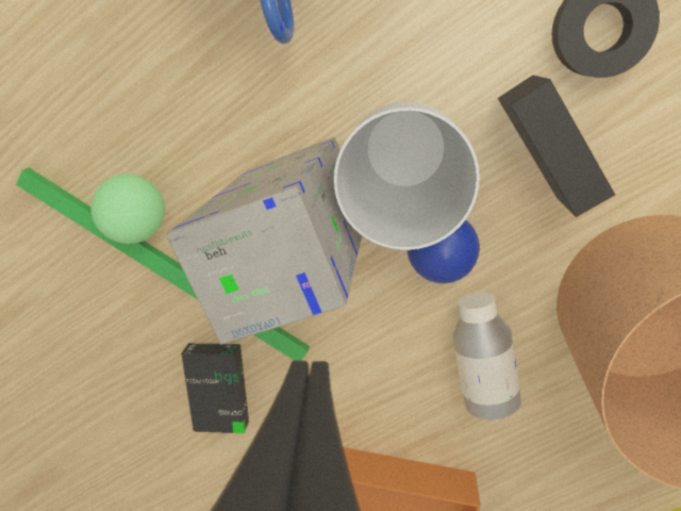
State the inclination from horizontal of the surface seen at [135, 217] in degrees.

about 37°

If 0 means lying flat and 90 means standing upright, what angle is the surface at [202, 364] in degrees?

about 0°

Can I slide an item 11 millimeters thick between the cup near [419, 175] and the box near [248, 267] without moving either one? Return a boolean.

false

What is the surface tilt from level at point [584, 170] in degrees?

about 0°

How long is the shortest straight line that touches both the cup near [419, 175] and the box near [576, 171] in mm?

about 37 millimeters

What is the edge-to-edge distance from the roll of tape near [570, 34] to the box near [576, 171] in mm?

about 20 millimeters

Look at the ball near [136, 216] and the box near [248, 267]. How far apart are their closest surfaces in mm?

about 70 millimeters

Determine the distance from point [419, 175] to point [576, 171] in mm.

about 118 millimeters

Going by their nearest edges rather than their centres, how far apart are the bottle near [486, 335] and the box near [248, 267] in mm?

about 101 millimeters

